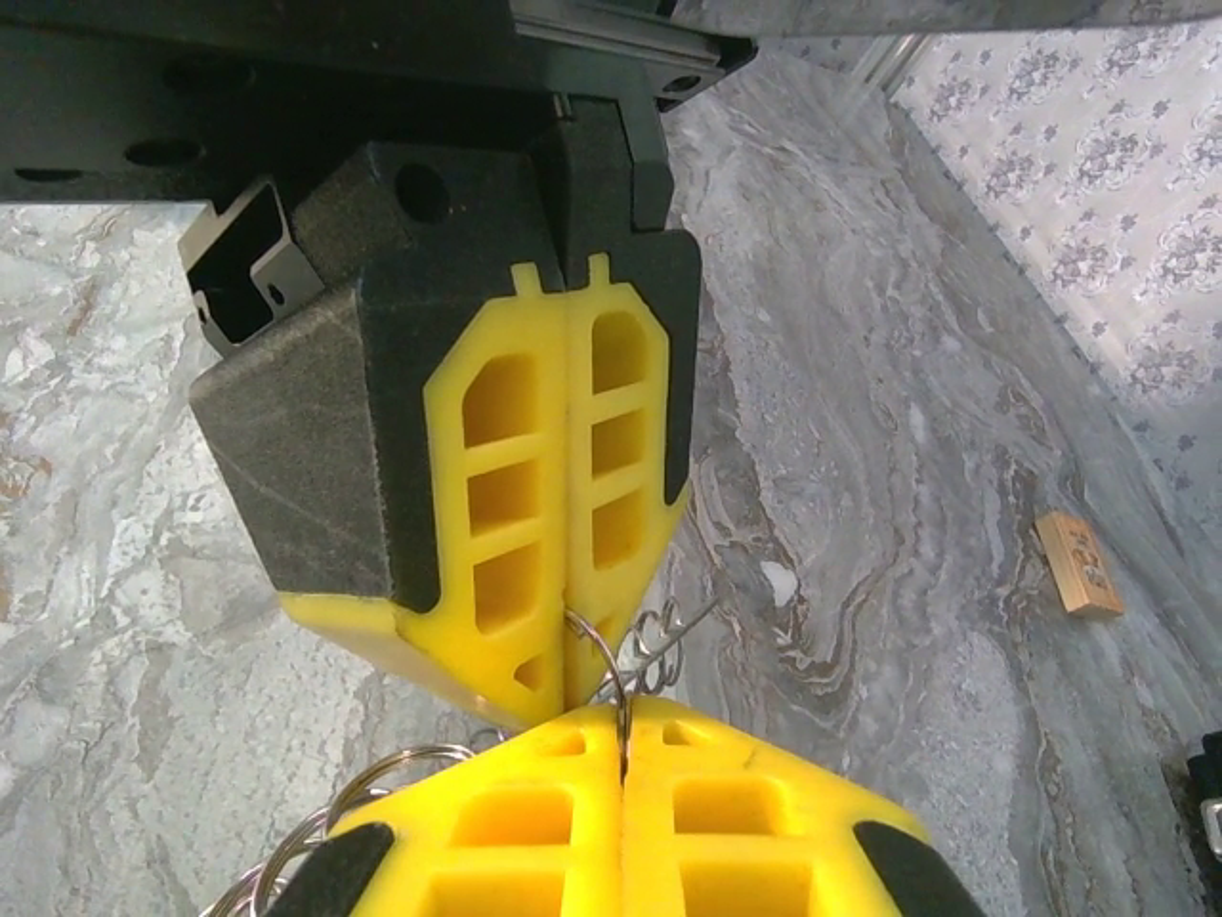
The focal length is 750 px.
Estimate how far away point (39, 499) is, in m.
0.221
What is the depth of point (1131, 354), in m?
0.602
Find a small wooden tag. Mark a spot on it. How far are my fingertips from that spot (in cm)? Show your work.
Where the fingertips would meet: at (622, 741), depth ≈ 9.3 cm
Small wooden tag: at (1089, 593), depth ≈ 40.4 cm
Forward = object depth - fingertip depth = 40.4 - 9.3 = 31.1 cm
Right of the fingertips ≈ 25.9 cm
Down from the fingertips ≈ 3.8 cm
Straight-line distance = sqrt(forward^2 + right^2 + down^2) = sqrt(31.1^2 + 25.9^2 + 3.8^2) = 40.7 cm
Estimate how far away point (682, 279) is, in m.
0.101
